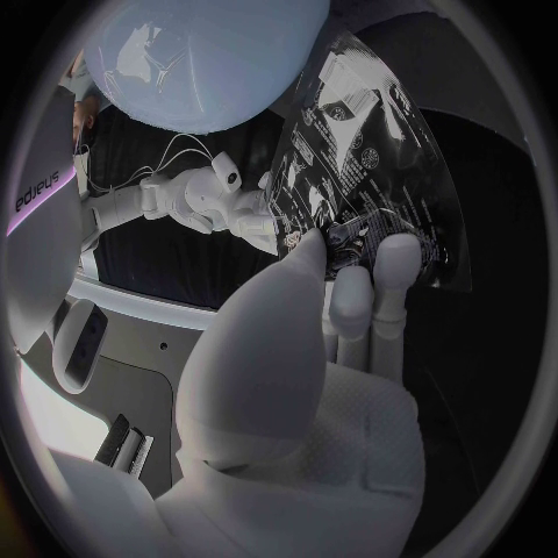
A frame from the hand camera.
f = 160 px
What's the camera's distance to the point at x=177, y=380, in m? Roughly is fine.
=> 1.2 m
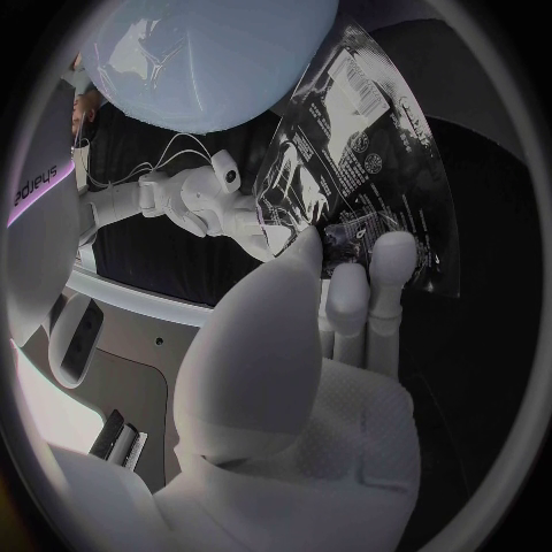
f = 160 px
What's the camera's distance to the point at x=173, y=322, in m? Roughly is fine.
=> 1.4 m
